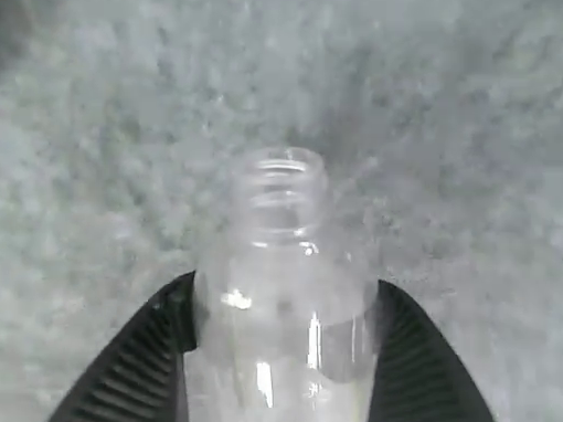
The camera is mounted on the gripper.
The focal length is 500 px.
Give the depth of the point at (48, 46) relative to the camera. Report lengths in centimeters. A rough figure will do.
14 centimeters, roughly.
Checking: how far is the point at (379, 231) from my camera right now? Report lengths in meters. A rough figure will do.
I'd estimate 0.16 meters.
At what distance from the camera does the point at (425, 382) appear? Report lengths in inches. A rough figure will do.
4 inches from the camera.
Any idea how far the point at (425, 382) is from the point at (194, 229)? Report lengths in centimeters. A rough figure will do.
Straight line: 9 centimeters.
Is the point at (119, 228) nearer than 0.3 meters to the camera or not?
yes
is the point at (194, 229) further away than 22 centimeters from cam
no
